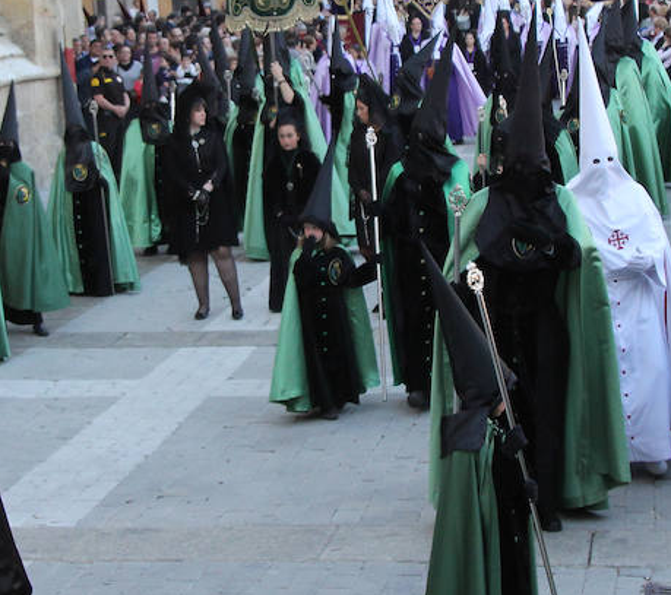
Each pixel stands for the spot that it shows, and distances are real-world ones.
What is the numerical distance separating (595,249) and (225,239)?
223 inches

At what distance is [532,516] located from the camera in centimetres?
680

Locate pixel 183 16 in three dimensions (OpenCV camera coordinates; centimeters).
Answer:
(-263, -485, 3254)

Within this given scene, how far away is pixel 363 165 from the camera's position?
506 inches

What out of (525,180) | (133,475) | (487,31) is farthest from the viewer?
(487,31)

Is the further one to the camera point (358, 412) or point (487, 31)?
point (487, 31)

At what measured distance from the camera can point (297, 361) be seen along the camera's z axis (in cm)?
1115

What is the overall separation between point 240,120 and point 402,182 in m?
6.54

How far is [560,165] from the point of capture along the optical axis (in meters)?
13.3

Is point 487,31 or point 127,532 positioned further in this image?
point 487,31

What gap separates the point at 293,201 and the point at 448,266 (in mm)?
5502

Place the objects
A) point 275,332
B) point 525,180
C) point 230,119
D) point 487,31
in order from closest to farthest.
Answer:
point 525,180 < point 275,332 < point 230,119 < point 487,31

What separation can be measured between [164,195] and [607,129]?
7.24 m

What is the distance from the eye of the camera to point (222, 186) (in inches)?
549

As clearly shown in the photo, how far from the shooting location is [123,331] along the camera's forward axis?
1429 cm

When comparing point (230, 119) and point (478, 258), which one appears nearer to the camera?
point (478, 258)

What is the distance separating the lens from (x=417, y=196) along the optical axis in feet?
36.8

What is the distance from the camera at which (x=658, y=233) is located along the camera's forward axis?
9.48 metres

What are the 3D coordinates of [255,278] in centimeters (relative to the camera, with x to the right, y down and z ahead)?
(-69, -16, 1620)

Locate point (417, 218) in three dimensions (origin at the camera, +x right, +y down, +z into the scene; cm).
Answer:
(48, -47, 1118)

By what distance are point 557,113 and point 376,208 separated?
476cm

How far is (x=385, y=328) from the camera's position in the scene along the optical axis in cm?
1246

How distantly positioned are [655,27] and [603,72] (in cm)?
948
